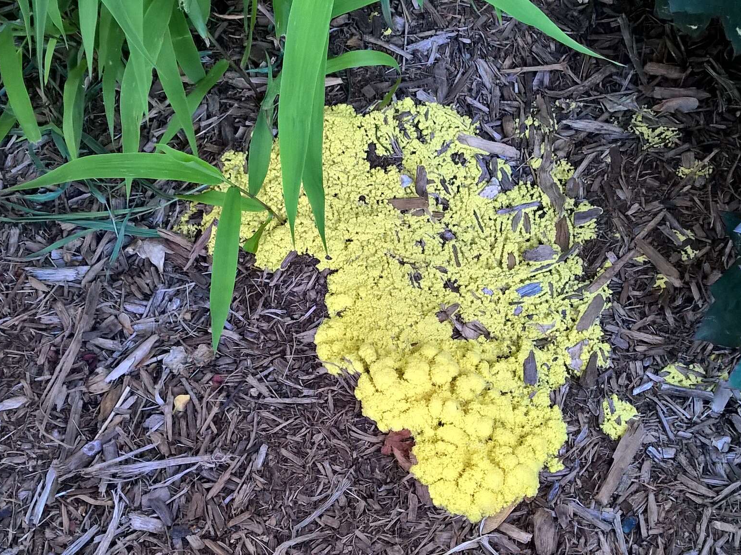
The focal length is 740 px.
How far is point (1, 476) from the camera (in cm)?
54.6
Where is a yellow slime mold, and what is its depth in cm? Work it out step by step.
Position in the image: (450, 281)
Opposite edges: (346, 106), (536, 491)
Size in pixels = √((536 − 346)² + (491 − 106)²) = 429 px
Physical size ≈ 32.8 cm
Distance from the camera = focal length × physical size ÷ size in pixels = 740 × 32.8 ÷ 429 = 56.6 cm
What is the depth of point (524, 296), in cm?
57.0
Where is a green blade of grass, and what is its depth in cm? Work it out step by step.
Position in the image: (128, 170)
Opposite edges: (3, 191), (221, 172)
Size in pixels = √((221 − 3)² + (191 − 172)²) = 219 px
Physical size ≈ 13.7 cm
Distance from the camera = focal length × physical size ÷ size in pixels = 740 × 13.7 ÷ 219 = 46.3 cm
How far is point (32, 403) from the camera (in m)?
0.555
